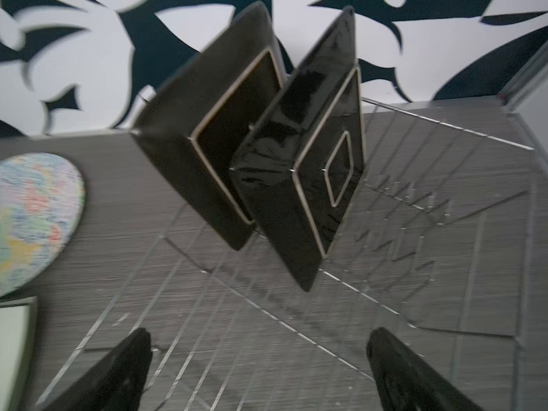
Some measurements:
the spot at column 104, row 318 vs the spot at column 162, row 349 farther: The spot at column 104, row 318.
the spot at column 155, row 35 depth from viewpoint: 36.1 centimetres.
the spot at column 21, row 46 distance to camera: 35.0 centimetres.
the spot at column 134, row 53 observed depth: 37.8 centimetres.
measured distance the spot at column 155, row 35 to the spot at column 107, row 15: 6.6 centimetres.
